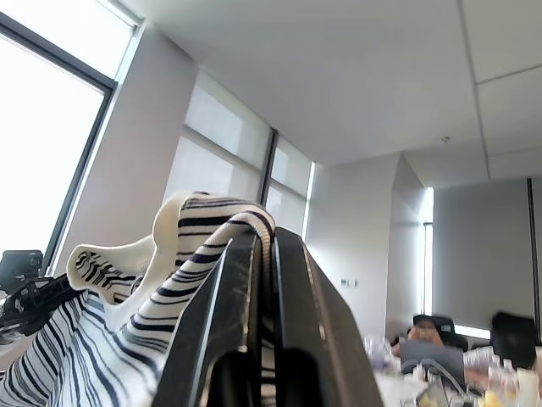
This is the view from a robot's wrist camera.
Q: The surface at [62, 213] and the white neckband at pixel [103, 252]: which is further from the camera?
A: My answer is the surface at [62, 213].
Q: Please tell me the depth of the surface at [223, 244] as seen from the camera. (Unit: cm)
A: Approximately 9.1 centimetres.
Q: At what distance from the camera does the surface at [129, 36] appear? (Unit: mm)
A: 1693 millimetres.
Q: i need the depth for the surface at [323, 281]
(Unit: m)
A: It's 0.066 metres away.
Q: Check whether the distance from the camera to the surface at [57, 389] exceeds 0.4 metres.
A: no
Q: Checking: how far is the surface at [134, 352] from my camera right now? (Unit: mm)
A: The camera is 109 millimetres from the surface at [134, 352].
